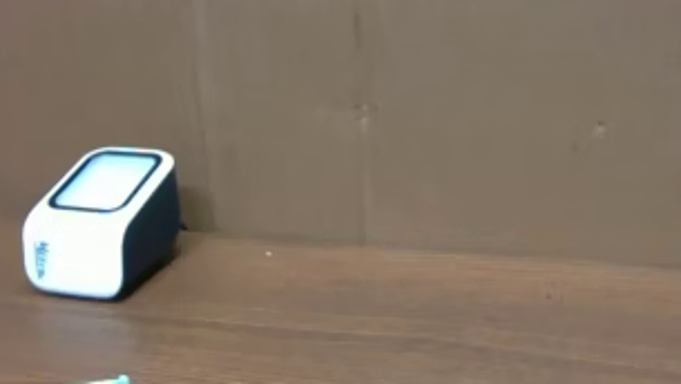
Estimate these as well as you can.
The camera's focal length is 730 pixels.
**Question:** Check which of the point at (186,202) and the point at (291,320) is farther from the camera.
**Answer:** the point at (186,202)

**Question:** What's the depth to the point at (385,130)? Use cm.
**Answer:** 62.1 cm

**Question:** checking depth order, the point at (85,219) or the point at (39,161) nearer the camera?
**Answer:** the point at (85,219)

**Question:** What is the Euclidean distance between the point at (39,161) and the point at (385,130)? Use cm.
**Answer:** 36.0 cm

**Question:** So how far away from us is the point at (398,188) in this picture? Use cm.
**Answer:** 63.4 cm

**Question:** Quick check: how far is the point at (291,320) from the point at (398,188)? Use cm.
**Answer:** 16.7 cm

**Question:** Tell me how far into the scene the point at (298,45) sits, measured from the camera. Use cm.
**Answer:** 61.9 cm

